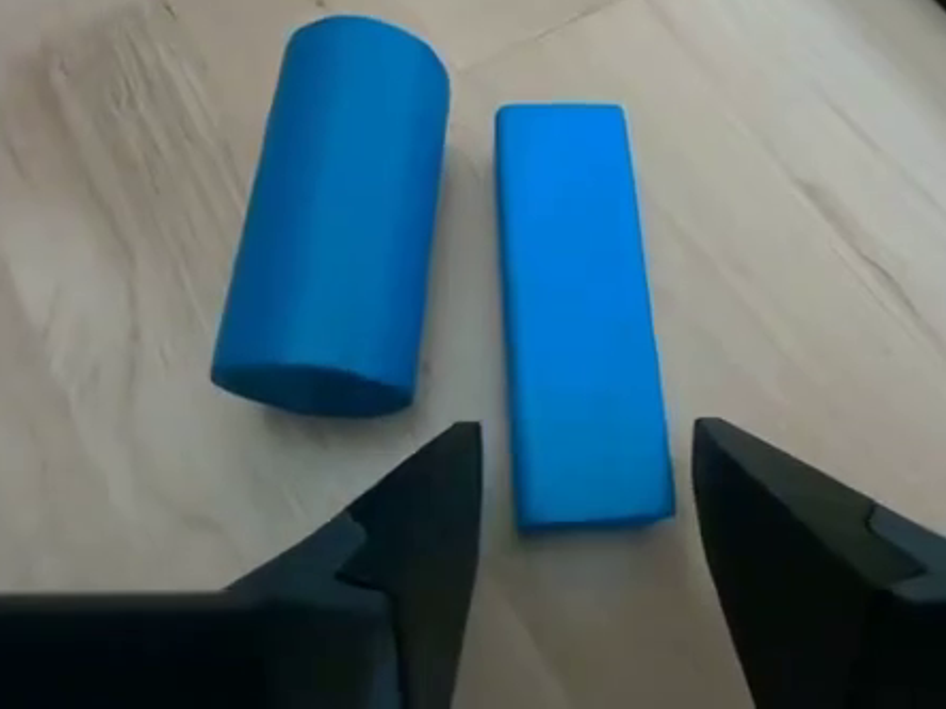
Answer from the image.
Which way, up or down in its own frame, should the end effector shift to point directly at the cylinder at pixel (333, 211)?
up
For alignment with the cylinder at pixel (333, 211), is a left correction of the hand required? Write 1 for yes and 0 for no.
1
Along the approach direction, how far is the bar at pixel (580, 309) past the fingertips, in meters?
approximately 0.01 meters
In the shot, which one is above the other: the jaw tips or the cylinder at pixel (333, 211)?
the cylinder at pixel (333, 211)
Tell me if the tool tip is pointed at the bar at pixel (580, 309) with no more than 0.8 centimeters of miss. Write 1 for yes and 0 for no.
0
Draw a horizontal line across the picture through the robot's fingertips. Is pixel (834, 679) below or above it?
below
